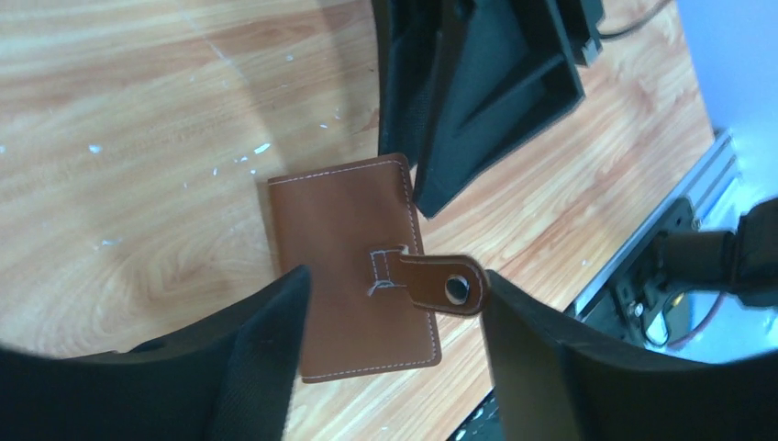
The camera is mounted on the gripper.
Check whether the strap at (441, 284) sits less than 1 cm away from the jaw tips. Nope
